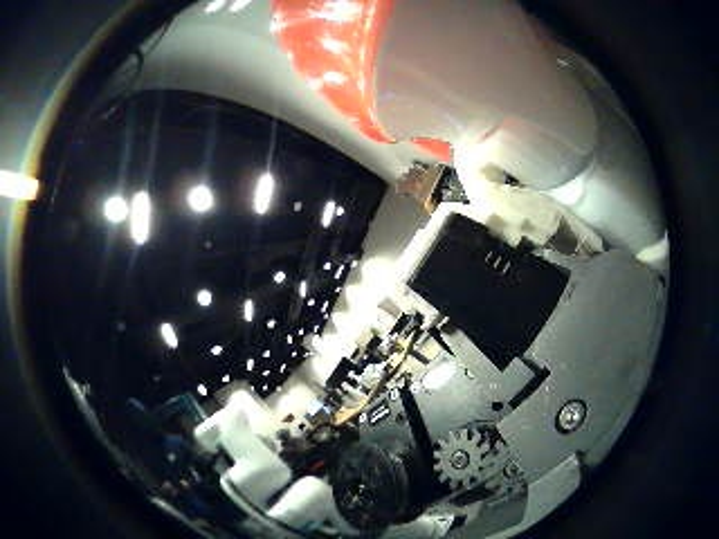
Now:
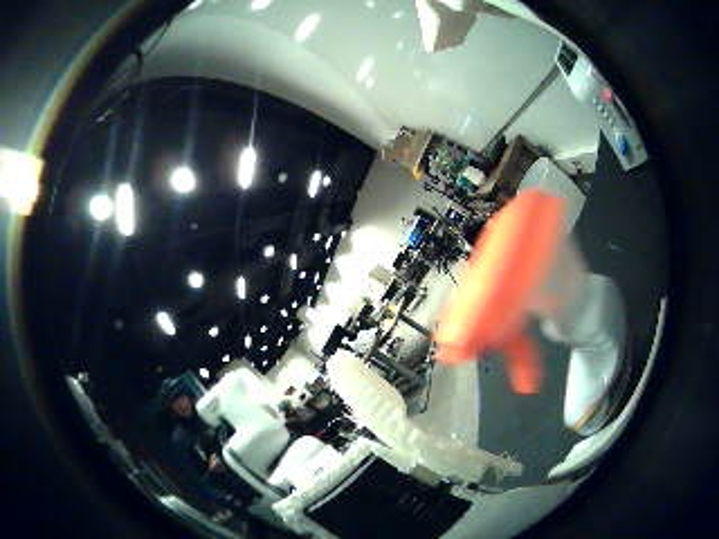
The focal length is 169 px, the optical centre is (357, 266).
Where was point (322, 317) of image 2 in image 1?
[328, 347]
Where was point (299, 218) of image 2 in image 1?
[312, 246]
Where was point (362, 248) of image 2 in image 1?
[373, 279]
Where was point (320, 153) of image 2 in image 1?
[334, 183]
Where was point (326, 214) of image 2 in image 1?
[338, 243]
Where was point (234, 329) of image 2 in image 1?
[237, 349]
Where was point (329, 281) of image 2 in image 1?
[337, 311]
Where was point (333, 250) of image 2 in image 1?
[343, 279]
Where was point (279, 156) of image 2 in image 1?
[296, 185]
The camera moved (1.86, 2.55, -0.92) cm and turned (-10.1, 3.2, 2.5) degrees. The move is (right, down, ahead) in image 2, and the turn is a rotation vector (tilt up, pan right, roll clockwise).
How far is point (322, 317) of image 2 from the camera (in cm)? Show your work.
Match in image 1: (328, 347)
Lens distortion: small
Corrected for the turn = (328, 347) rotated by (10.1, -3.2, -2.5) degrees = (323, 315)
Shift in y = 315 − 317 = -2 px, too small to triangulate
Depth ≈ 772.8 cm
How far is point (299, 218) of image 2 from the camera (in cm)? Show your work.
Match in image 1: (312, 246)
Lens distortion: small
Corrected for the turn = (312, 246) rotated by (10.1, -3.2, -2.5) degrees = (298, 217)
Shift in x = 298 − 299 = -1 px, too small to triangulate
Depth ≈ 450.6 cm
